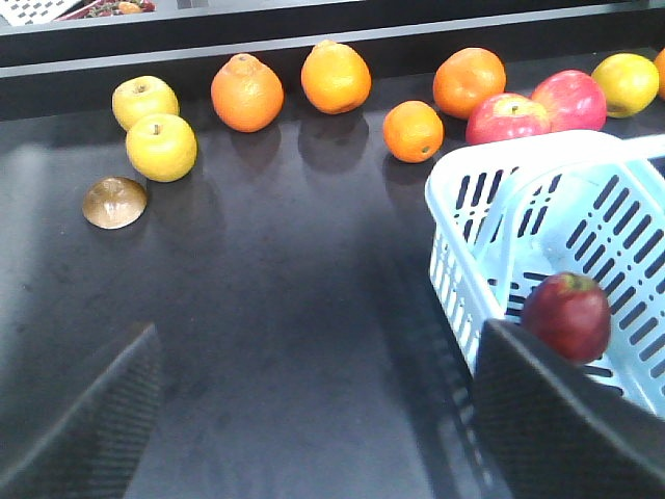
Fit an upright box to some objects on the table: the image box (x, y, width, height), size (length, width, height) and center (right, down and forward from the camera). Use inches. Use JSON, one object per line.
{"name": "brown mushroom", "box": [82, 177, 66, 52], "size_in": [2.6, 2.1, 1.1], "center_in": [-9.8, -2.0, 23.2]}
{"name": "yellow apple", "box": [126, 113, 71, 69], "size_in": [3.0, 2.4, 2.6], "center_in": [-7.9, -4.4, 24.1]}

